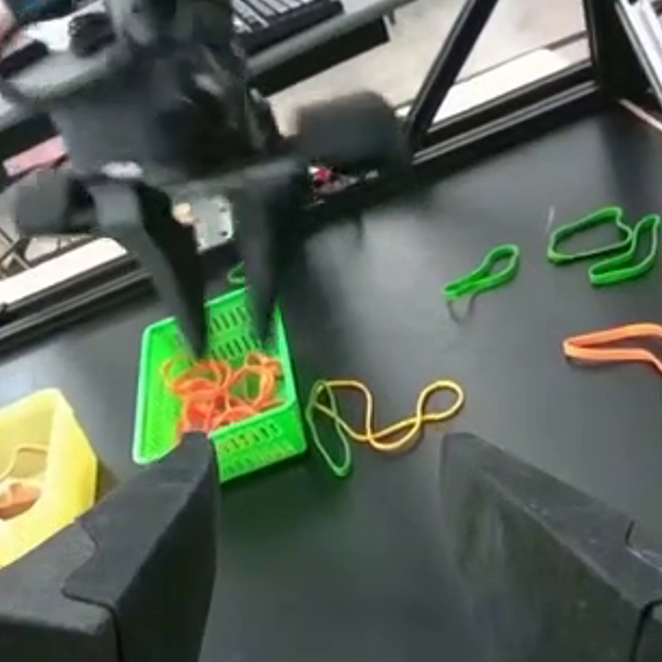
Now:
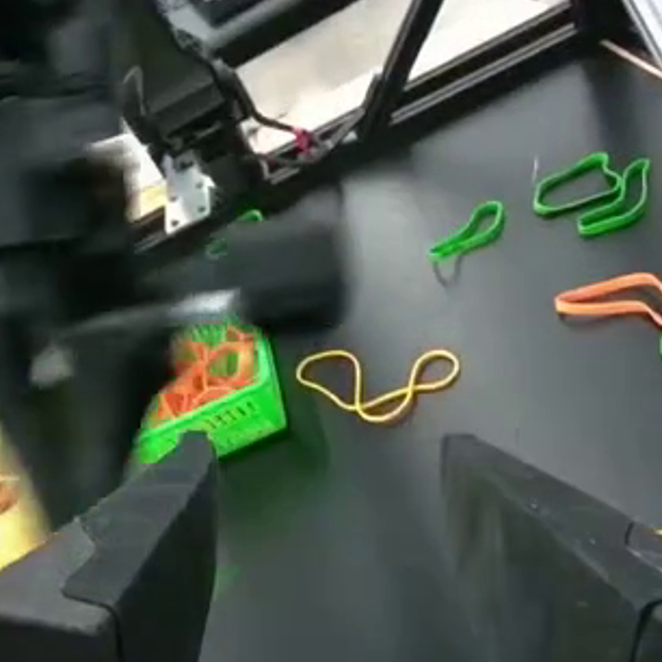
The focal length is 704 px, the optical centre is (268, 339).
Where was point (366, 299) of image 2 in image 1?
[380, 331]
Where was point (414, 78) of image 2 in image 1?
[438, 121]
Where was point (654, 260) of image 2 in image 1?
[661, 312]
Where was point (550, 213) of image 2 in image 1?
[563, 260]
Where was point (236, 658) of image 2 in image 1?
out of view
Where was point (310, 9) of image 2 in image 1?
[337, 49]
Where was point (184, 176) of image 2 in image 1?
[208, 200]
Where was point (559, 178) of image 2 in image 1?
[573, 228]
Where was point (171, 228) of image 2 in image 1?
[198, 248]
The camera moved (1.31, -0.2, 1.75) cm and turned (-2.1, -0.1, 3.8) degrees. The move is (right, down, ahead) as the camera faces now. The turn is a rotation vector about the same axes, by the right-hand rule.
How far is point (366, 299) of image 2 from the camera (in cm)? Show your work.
In image 1: (380, 331)
Lens distortion: small
Corrected for the turn = (380, 331) rotated by (2.1, 0.1, -3.8) degrees = (380, 298)
Parallax in x = 380 - 366 = 14 px
Pixels from centre = 380 - 268 = 112 px
Depth = (focal length * move right - pixels from centre * move ahead) / parallax = (704 * 1.31 - 112 * 1.75) / 14 = (922.24 - 196) / 14 = 726.24 / 14 = 51.9 cm
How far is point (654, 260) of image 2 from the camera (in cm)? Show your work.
In image 1: (661, 312)
Lens distortion: small
Corrected for the turn = (661, 312) rotated by (2.1, 0.1, -3.8) degrees = (660, 260)
Parallax in x = 660 - 654 = 6 px, too small to triangulate
Depth by eye ≈ 42.5 cm
